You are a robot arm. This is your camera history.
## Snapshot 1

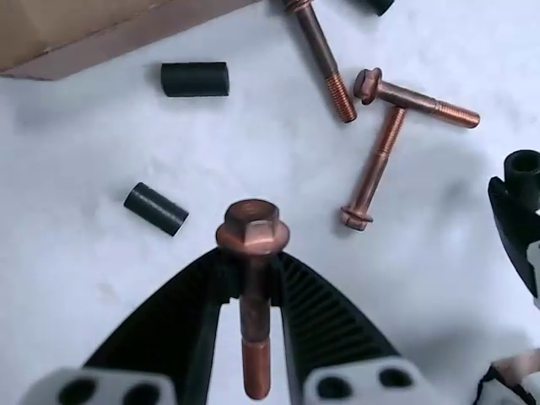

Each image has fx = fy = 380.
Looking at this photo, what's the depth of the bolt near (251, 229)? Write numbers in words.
one hundred nineteen millimetres
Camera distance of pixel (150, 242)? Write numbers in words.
two hundred forty-four millimetres
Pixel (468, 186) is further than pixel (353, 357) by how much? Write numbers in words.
one hundred fifty-four millimetres
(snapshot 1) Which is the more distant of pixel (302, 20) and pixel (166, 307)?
pixel (302, 20)
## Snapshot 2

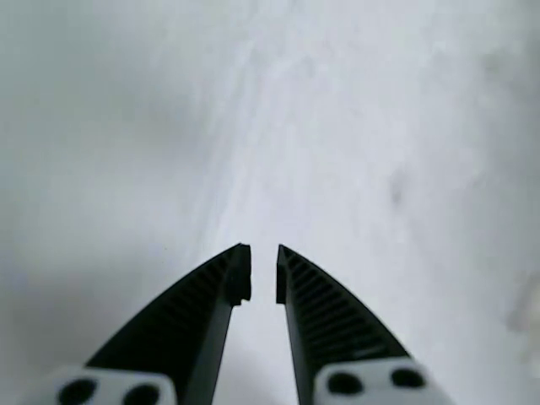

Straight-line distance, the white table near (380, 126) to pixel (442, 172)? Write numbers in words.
thirty-seven millimetres
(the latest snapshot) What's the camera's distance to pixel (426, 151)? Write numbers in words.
one hundred eighty-two millimetres
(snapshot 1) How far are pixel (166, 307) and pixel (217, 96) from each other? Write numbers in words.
one hundred fifty-three millimetres
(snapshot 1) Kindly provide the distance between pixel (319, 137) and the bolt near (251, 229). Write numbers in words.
one hundred twenty-six millimetres
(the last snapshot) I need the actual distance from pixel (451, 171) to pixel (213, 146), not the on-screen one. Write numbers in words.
one hundred fifteen millimetres
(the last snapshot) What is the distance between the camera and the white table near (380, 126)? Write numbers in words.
one hundred eighty-two millimetres
